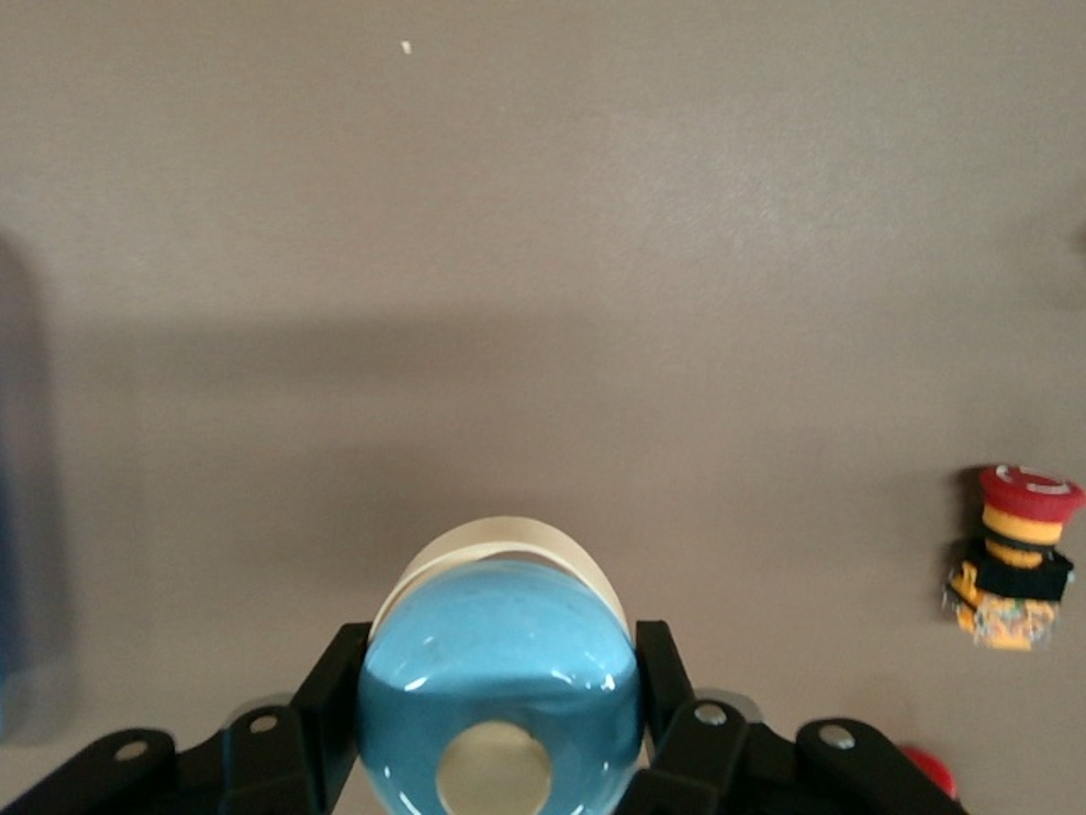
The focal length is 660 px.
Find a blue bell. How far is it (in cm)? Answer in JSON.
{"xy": [501, 690], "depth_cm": 11.4}
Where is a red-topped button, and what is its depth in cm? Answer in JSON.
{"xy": [1015, 556], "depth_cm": 28.5}
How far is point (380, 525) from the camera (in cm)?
31.1
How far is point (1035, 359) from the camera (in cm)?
29.2
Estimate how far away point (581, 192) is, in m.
0.279
